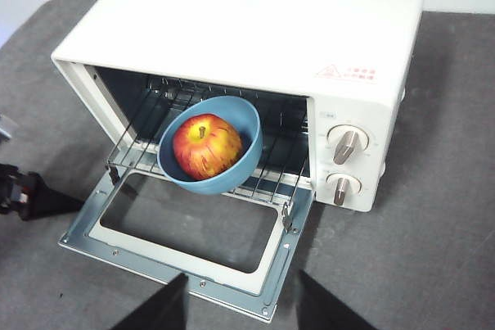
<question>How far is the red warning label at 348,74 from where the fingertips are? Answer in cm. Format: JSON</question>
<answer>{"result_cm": 24.2}</answer>
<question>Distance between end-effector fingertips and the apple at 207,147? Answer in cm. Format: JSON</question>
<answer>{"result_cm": 27.7}</answer>
